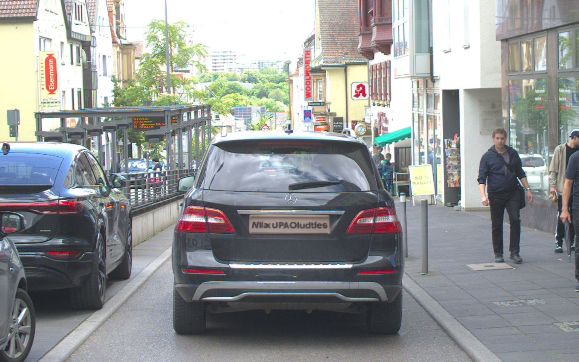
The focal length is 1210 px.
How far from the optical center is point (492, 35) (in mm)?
26235

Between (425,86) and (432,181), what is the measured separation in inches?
164

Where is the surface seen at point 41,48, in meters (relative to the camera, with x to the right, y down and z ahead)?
(-12.51, -6.63, 60.88)

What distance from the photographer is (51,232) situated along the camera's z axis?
1086 centimetres

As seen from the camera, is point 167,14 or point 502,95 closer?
point 502,95

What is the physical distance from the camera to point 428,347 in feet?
31.6

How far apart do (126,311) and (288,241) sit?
2889 mm

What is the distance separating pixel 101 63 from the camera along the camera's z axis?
77.4 meters

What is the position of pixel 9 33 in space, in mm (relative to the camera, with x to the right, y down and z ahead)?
(-14135, -7419, 60939)

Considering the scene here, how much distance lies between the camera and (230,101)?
46090mm

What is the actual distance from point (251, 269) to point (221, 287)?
0.27 m

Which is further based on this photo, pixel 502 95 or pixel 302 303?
pixel 502 95

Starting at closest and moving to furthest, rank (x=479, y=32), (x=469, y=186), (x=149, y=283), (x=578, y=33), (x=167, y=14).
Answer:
(x=149, y=283) < (x=578, y=33) < (x=479, y=32) < (x=469, y=186) < (x=167, y=14)

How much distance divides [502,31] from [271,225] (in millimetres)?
17906

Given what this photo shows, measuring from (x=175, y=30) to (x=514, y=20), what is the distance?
81.7 ft

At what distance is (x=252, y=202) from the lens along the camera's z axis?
9305 mm

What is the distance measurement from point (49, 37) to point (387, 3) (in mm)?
23407

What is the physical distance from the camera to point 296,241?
9.32 m

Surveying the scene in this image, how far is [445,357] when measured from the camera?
30.4ft

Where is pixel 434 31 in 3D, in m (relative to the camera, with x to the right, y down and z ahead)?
(4.20, -4.30, 34.93)

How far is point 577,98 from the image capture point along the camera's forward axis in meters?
19.0

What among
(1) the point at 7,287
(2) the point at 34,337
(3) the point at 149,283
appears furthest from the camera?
(3) the point at 149,283
